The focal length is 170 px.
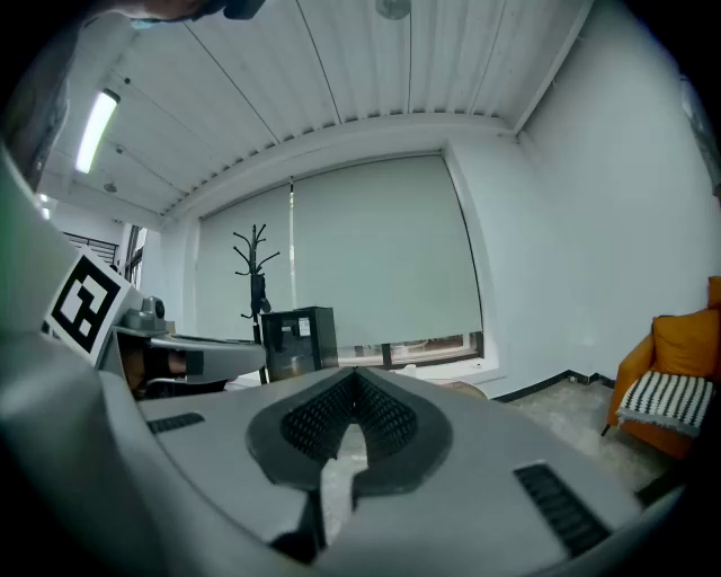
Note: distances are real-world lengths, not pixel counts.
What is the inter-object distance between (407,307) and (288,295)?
115.9 centimetres

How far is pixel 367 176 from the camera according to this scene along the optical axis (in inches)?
63.57

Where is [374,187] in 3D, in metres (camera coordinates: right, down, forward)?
(0.150, -1.014, 1.591)

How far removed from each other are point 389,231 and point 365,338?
3.303 feet

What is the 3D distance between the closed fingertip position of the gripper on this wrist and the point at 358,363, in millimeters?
1669

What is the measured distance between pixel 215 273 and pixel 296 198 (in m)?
1.483

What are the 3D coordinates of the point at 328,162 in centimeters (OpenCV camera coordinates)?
(-35.7, -140.9, 166.6)

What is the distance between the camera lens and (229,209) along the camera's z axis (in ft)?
6.400

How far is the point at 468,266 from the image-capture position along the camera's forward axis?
1.383m

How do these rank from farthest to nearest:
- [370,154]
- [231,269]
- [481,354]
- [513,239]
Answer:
[231,269] → [370,154] → [481,354] → [513,239]

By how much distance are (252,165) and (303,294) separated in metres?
1.673

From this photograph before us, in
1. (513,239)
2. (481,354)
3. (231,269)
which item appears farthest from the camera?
(231,269)

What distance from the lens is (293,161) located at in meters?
1.594

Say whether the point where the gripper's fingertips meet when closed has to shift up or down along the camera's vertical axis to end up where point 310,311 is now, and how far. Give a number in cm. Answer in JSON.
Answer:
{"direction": "down", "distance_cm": 9.2}

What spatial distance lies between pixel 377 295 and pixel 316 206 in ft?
3.743

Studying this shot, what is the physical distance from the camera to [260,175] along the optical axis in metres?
1.677

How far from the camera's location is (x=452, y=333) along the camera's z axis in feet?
4.476

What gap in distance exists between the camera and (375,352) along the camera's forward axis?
1707 millimetres

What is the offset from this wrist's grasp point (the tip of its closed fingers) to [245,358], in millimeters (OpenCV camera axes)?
(-90, 8, 15)

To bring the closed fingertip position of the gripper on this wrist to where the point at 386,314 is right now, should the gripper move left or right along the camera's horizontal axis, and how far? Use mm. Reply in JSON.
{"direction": "right", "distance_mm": 246}

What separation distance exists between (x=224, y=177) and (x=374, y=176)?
1936mm

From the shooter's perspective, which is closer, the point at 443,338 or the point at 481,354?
the point at 481,354

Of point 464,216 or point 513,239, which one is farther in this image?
point 464,216

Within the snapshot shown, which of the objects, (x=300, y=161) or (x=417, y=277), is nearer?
(x=417, y=277)

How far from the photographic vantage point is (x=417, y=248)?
58.06 inches

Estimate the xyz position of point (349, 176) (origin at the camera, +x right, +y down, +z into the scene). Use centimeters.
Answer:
(-10.9, -119.7, 165.1)

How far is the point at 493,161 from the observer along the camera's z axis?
1203mm
